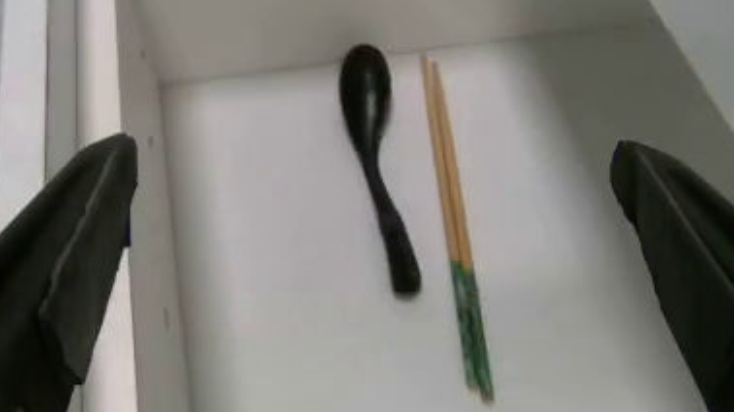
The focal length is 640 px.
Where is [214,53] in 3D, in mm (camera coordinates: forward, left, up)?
(399, 98, 99)

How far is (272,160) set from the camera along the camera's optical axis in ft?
1.342

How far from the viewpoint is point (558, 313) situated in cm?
37.0

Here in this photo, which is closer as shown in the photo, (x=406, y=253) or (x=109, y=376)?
(x=109, y=376)

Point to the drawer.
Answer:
(150, 331)

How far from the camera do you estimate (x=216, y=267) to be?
375 mm

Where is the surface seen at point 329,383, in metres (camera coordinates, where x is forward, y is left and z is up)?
(0.346, 0.021, -0.096)

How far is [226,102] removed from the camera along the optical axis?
426 millimetres

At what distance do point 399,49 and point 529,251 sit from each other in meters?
0.160

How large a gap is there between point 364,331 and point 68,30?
8.54 inches

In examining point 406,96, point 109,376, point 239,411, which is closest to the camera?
point 109,376

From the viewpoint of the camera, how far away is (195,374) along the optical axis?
34.5 centimetres

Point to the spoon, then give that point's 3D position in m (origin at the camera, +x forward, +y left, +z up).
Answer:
(367, 103), at (0.406, 0.000, 0.066)

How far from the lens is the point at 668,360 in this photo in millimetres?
359

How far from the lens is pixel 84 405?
0.199 metres

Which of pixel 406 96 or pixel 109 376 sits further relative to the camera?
pixel 406 96

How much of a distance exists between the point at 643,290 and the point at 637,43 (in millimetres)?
196

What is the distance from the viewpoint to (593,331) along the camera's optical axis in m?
0.366

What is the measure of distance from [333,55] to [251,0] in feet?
0.255
